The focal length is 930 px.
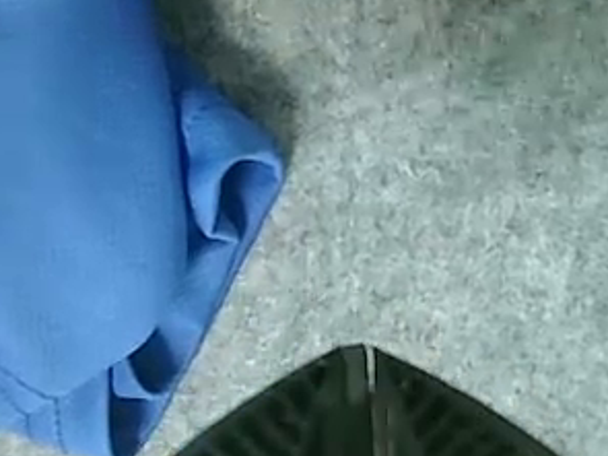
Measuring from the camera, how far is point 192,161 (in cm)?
16.4

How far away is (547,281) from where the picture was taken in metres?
0.181

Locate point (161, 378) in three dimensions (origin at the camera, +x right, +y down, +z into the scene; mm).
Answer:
(-28, 30, 193)

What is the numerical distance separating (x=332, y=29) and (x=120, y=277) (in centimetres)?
5.8

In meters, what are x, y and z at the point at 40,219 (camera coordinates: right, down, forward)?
(-0.041, -0.001, 0.153)

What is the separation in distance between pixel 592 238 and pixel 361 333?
0.167 feet

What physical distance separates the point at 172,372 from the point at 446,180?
0.068 metres

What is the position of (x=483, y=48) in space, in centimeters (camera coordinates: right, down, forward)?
(3.3, -3.3, 16.9)

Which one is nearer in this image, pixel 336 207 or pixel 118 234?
pixel 118 234

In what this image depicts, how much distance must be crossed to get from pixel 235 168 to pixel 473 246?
4.8cm

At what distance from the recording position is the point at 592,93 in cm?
16.9

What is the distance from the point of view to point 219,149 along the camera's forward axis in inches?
6.39

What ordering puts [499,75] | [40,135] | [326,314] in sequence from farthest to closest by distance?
[326,314], [499,75], [40,135]

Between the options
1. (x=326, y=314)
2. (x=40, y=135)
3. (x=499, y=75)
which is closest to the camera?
(x=40, y=135)

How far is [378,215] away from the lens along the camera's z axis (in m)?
0.182

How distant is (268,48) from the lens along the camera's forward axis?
17.4cm

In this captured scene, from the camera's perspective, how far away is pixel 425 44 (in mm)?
170

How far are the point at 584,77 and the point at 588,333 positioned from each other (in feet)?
0.171

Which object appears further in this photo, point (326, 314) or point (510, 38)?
point (326, 314)

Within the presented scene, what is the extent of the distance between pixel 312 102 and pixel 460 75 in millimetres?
28

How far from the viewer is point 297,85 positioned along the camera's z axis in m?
0.176

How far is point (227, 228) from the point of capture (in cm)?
17.6

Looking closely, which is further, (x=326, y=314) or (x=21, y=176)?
(x=326, y=314)
